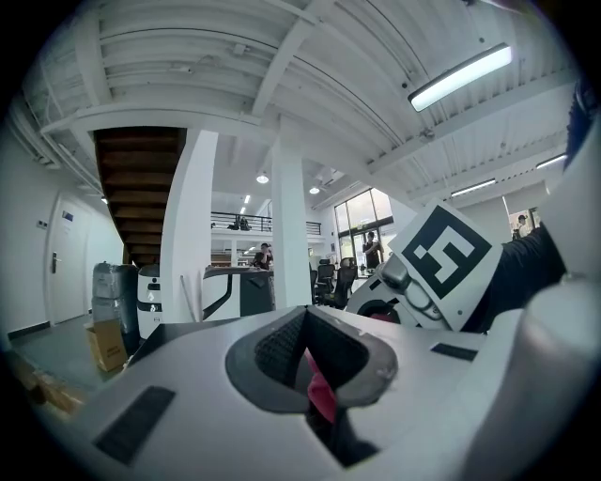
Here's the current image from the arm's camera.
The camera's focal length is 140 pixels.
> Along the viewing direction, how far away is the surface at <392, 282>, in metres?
0.113 metres.
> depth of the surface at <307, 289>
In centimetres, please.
106.4 centimetres.
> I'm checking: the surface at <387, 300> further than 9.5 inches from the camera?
No.
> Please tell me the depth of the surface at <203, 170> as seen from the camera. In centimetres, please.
161.2 centimetres.
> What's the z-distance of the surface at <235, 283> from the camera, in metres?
1.213 metres.
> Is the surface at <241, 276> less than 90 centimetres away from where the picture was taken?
No.
